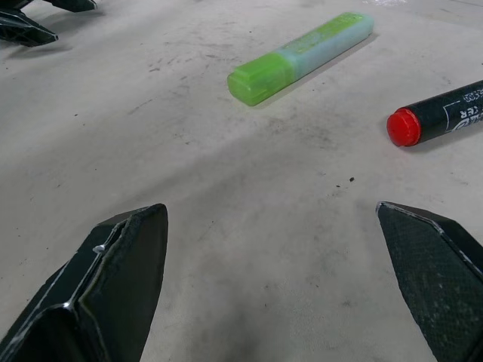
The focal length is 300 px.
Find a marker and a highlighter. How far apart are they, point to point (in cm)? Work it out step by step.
Marker: at (438, 114), depth ≈ 13.1 cm
Highlighter: at (301, 57), depth ≈ 17.9 cm
Difference in the image plane ≈ 6.8 cm
Depth difference = 17.9 - 13.1 = 4.8 cm
Straight-line distance = √(difference in the image plane² + depth difference²) = √(6.8² + 4.8²) = 8.3 cm
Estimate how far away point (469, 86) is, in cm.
13.9
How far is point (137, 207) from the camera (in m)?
0.135
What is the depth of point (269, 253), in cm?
11.4
